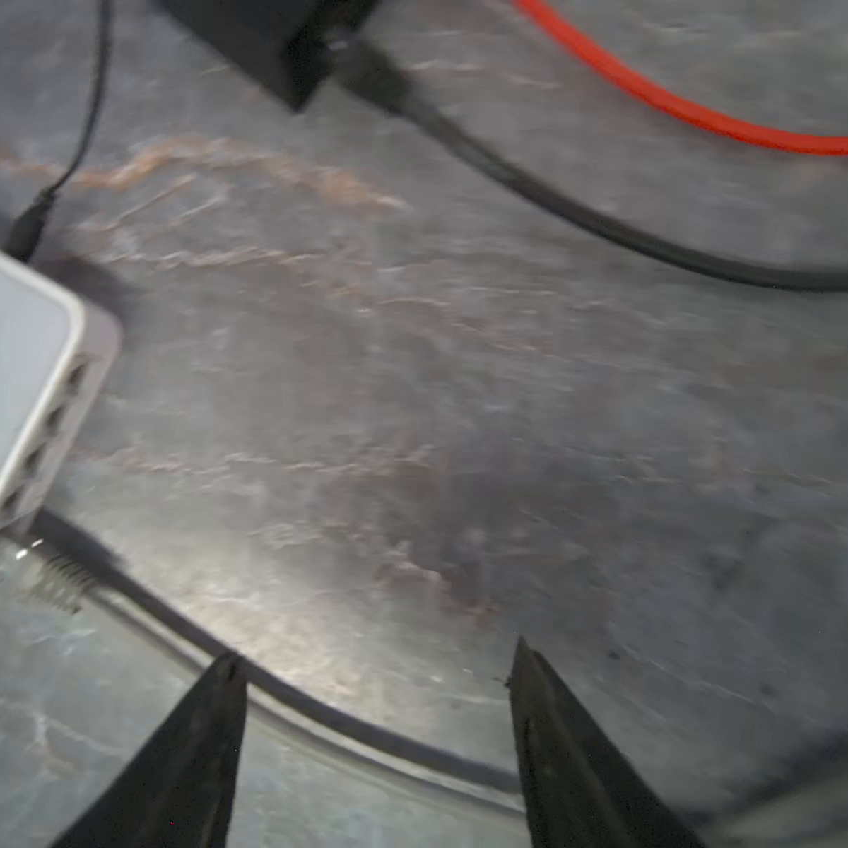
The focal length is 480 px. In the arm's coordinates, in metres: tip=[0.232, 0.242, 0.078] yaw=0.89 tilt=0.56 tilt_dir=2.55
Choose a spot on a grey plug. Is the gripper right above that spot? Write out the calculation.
Grey plug: at (45, 573)
Spot straight below the gripper: (385, 584)
Offset right in the image ≈ -0.111 m
Offset up in the image ≈ 0.005 m
Image right, in the arm's axes = (cos(yaw), sin(yaw)) = (cos(0.89), sin(0.89)) = (0.629, 0.777)
Image up, in the arm's axes = (-sin(yaw), cos(yaw)) = (-0.777, 0.629)
Move = offset right * image right + offset up * image up = -0.111 * (0.629, 0.777) + 0.005 * (-0.777, 0.629) = (-0.074, -0.083) m
Target = tip + move = (0.232, 0.242) + (-0.074, -0.083) = (0.158, 0.159) m
Distance to move = sqrt((-0.074)^2 + (-0.083)^2) = 0.111 m
Lined up (within 0.02 m)? 0.111 >= 0.02, so no
